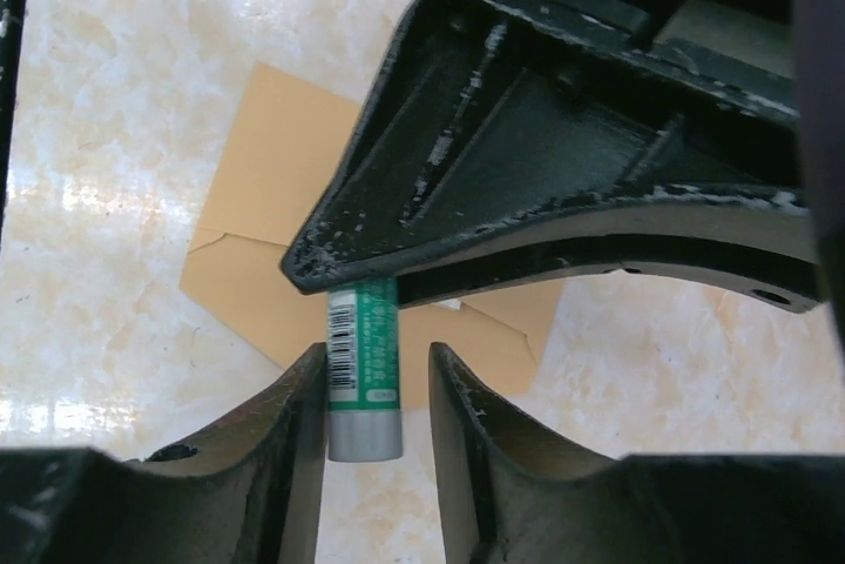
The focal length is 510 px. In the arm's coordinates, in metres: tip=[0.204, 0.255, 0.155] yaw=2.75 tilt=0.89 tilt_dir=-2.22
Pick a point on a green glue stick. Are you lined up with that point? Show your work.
Green glue stick: pixel (362, 343)
Going straight down, the gripper lands at: (381, 355)
Error right in the image ~ -0.011 m
Error up in the image ~ 0.006 m
Image right, in the arm's axes = (cos(yaw), sin(yaw)) = (cos(2.75), sin(2.75)) = (-0.924, 0.382)
Image up, in the arm's axes = (-sin(yaw), cos(yaw)) = (-0.382, -0.924)
Move = error right * image right + error up * image up = -0.011 * (-0.924, 0.382) + 0.006 * (-0.382, -0.924) = (0.008, -0.010) m
Goal = tip + move = (0.204, 0.255) + (0.008, -0.010) = (0.212, 0.245) m
Length of the move = sqrt(0.008**2 + (-0.010)**2) = 0.013 m
Lined up (within 0.02 m)? 0.013 < 0.02, so yes
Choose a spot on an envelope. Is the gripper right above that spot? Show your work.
Envelope: pixel (296, 120)
Going straight down, the gripper lands at: (381, 355)
Error right in the image ~ -0.007 m
Error up in the image ~ 0.109 m
Image right, in the arm's axes = (cos(yaw), sin(yaw)) = (cos(2.75), sin(2.75)) = (-0.924, 0.382)
Image up, in the arm's axes = (-sin(yaw), cos(yaw)) = (-0.382, -0.924)
Move = error right * image right + error up * image up = -0.007 * (-0.924, 0.382) + 0.109 * (-0.382, -0.924) = (-0.035, -0.103) m
Goal = tip + move = (0.204, 0.255) + (-0.035, -0.103) = (0.169, 0.152) m
Length of the move = sqrt((-0.035)**2 + (-0.103)**2) = 0.109 m
Lined up (within 0.02 m)? 0.109 >= 0.02, so no
